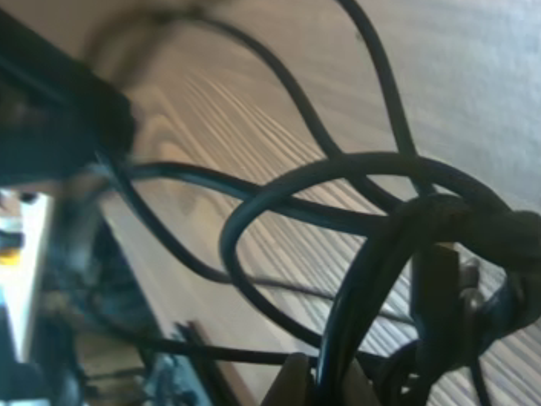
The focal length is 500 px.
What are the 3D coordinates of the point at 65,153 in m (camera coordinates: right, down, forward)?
(-0.045, -0.011, 0.116)

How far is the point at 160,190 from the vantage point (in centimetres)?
62.3

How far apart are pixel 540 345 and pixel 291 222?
0.678 feet

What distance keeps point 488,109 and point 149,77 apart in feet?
1.746

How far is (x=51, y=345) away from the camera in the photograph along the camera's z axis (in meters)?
2.261

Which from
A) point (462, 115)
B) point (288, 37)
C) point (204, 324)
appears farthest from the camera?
point (204, 324)

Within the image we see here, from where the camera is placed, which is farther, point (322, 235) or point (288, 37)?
point (288, 37)

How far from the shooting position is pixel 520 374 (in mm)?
221

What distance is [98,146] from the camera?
0.118m

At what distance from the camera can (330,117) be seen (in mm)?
352

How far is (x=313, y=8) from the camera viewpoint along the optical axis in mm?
378

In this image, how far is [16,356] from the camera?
2243 mm

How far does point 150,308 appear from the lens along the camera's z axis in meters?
0.627

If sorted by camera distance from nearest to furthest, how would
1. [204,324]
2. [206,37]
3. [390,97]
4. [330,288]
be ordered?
[390,97] → [330,288] → [204,324] → [206,37]

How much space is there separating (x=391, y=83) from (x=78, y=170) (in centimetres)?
22.8

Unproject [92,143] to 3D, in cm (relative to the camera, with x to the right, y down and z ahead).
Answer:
(-4.0, -1.4, 11.8)

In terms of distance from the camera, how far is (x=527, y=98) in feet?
0.739

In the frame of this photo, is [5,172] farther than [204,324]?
No

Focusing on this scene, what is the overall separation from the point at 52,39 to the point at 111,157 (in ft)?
2.234

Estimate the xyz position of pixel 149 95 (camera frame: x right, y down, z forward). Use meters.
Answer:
(-0.159, -0.143, 0.680)

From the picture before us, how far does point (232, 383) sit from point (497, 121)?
0.325 m

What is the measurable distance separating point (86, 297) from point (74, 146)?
7.999 feet

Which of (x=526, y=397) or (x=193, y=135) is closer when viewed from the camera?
(x=526, y=397)
